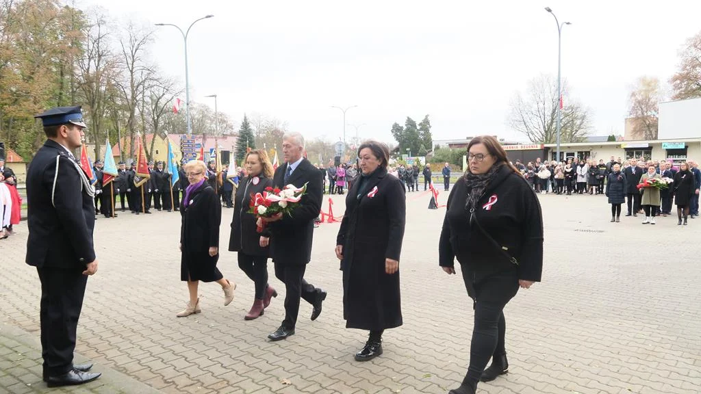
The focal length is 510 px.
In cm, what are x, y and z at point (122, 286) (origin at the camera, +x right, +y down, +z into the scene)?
(-342, 134, 766)

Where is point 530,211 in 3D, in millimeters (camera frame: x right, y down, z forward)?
(1298, 106, 3686)

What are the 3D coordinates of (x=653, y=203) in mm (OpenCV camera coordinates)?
(9067, 195, 15328)

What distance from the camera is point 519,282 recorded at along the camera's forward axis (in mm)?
3736

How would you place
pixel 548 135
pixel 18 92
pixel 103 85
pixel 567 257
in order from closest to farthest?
1. pixel 567 257
2. pixel 18 92
3. pixel 103 85
4. pixel 548 135

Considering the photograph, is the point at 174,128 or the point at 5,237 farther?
the point at 174,128

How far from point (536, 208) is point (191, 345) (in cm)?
350

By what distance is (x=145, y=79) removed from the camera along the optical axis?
46281mm

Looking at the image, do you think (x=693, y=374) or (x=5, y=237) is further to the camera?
(x=5, y=237)

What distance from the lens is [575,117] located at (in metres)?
59.0

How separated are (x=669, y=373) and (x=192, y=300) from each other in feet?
16.0

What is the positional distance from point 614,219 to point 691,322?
453 inches

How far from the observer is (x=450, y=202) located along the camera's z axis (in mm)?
4102

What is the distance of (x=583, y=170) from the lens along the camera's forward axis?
93.6ft

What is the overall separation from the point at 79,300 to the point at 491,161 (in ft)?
11.3

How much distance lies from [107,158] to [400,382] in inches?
704

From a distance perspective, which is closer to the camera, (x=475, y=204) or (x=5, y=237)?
(x=475, y=204)

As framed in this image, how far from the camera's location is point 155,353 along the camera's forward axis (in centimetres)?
484

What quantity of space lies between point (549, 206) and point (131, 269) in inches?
704

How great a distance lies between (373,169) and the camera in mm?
4664

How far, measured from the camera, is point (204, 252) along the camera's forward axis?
5789mm

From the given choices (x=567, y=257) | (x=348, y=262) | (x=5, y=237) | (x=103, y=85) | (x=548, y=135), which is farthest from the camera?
(x=548, y=135)

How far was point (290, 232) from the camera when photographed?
16.9ft
